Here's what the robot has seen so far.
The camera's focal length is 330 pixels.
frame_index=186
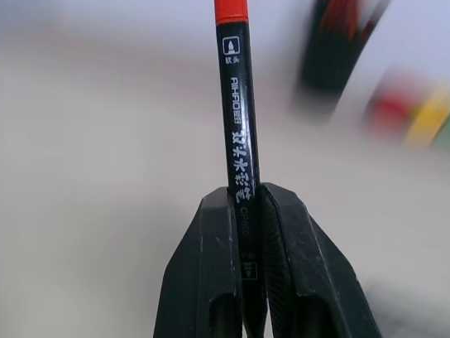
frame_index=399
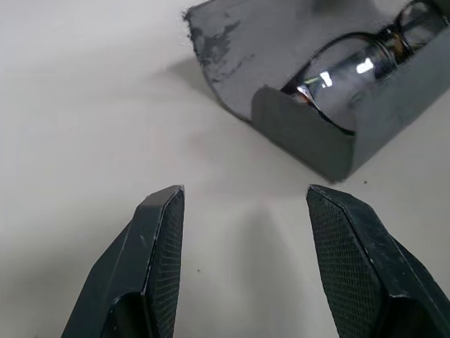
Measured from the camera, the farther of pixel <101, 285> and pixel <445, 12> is pixel <445, 12>.
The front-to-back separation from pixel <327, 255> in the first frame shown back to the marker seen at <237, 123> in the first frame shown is 2.5 cm.
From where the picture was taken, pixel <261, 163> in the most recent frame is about 15.4 cm away.
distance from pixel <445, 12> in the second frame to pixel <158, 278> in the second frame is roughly 21.5 cm
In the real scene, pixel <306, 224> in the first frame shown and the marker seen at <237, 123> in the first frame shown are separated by 3.5 cm, point to point.
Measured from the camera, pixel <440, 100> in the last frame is 17.5 cm away.
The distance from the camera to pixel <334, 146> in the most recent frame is 13.3 cm.
